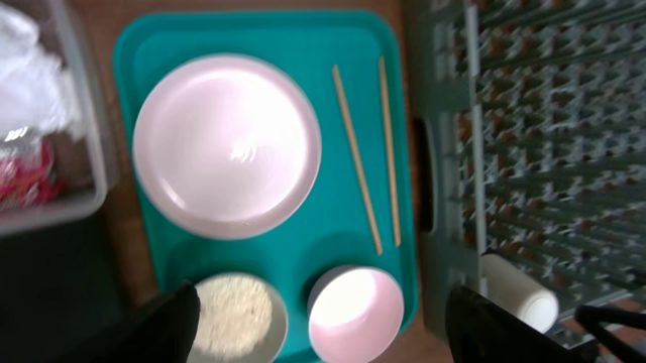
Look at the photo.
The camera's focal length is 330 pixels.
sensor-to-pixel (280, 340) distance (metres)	0.355
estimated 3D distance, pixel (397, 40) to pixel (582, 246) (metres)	0.438
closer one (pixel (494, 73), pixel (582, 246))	pixel (494, 73)
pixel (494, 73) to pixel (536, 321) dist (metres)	0.313
